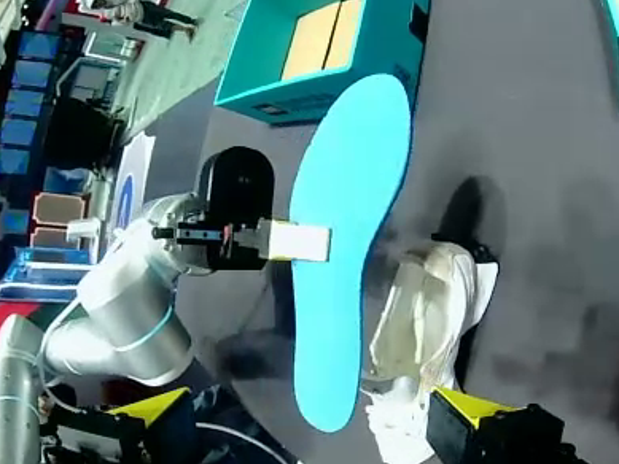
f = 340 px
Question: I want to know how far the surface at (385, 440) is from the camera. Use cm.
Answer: ~34.1 cm

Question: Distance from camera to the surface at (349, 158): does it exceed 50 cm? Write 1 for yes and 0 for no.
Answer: 0

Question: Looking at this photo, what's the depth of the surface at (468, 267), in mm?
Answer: ~308 mm

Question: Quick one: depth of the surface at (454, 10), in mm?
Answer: ~406 mm

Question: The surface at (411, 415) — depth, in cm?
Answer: ~29.3 cm

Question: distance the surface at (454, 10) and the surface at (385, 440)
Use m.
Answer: ~0.618 m

